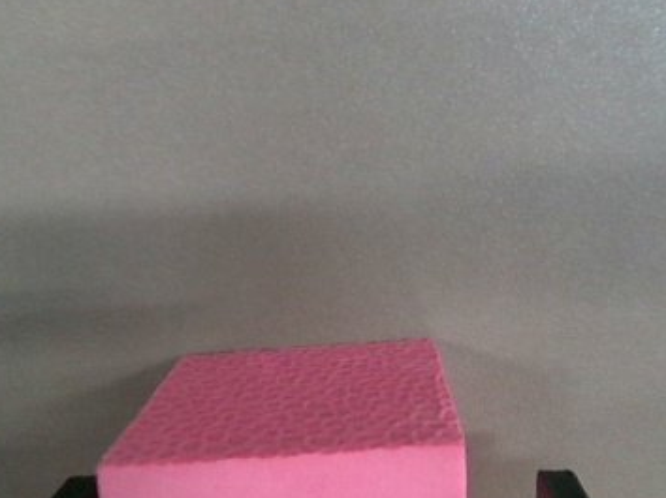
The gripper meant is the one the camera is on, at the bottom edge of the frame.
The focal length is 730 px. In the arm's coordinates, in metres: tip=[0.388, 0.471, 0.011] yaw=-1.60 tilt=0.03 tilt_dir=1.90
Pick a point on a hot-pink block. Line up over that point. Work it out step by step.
Hot-pink block: at (292, 491)
Where the gripper would land: (323, 485)
Gap right in the image ~ -0.001 m
Gap up in the image ~ 0.023 m
Image right, in the arm's axes = (cos(yaw), sin(yaw)) = (cos(-1.60), sin(-1.60)) = (-0.029, -1.000)
Image up, in the arm's axes = (-sin(yaw), cos(yaw)) = (1.000, -0.029)
Move = gap right * image right + gap up * image up = -0.001 * (-0.029, -1.000) + 0.023 * (1.000, -0.029) = (0.023, 0.000) m
Target = tip + move = (0.388, 0.471) + (0.023, 0.000) = (0.411, 0.471) m
Length of the move = sqrt(0.023**2 + 0.000**2) = 0.023 m
Lined up before the move (within 0.02 m)? 0.023 >= 0.02, so no
